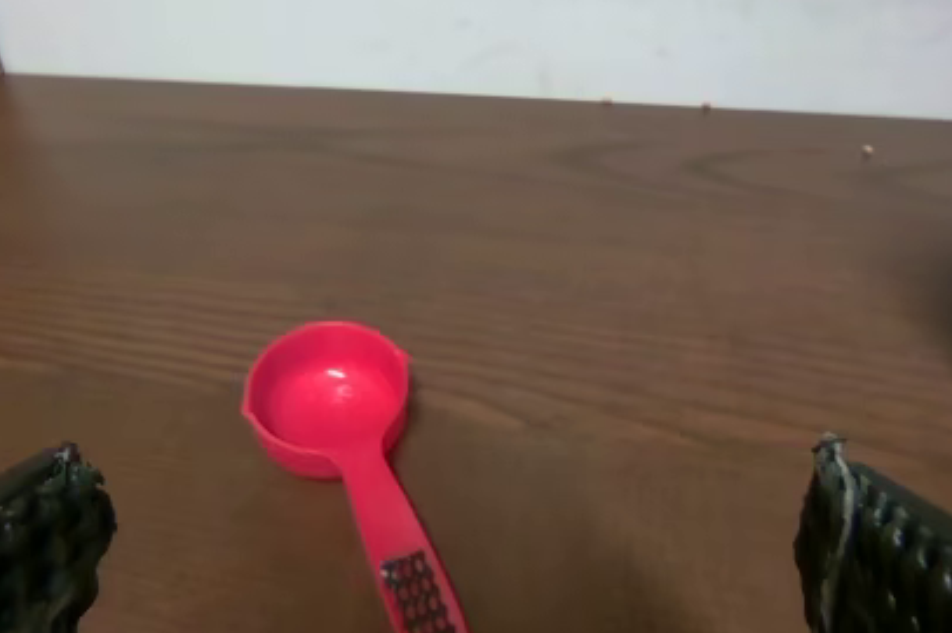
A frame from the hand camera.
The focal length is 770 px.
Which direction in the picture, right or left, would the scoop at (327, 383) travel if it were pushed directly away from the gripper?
Left.
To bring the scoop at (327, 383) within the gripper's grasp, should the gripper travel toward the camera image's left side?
Yes.
